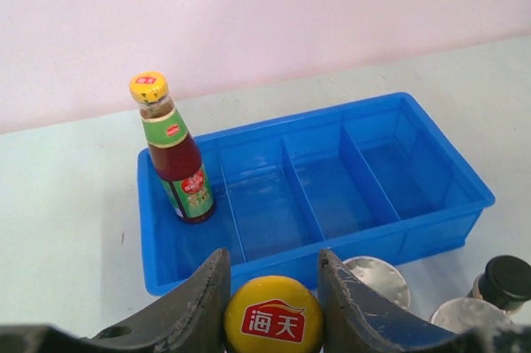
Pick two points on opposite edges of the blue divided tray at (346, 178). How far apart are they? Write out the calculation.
True size ≈ 34.8 cm
Opposite edges: (141, 236), (469, 166)
Size in pixels = √((469 - 141)² + (236 - 166)²) = 335 px
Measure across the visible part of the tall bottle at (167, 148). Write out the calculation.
True size ≈ 4.5 cm
Opposite edges: (151, 156), (191, 138)
Size in pixels = √((191 - 151)² + (156 - 138)²) = 44 px
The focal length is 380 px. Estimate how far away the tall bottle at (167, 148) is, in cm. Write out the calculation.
Distance from the camera = focal length × true size / size in pixels = 380 × 4.5 / 44 = 38.9 cm
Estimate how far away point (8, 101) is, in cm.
59.0
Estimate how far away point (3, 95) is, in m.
0.582
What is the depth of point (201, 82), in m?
0.642
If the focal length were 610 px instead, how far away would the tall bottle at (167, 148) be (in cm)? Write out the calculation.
Distance from the camera = focal length × true size / size in pixels = 610 × 4.5 / 44 = 62.4 cm
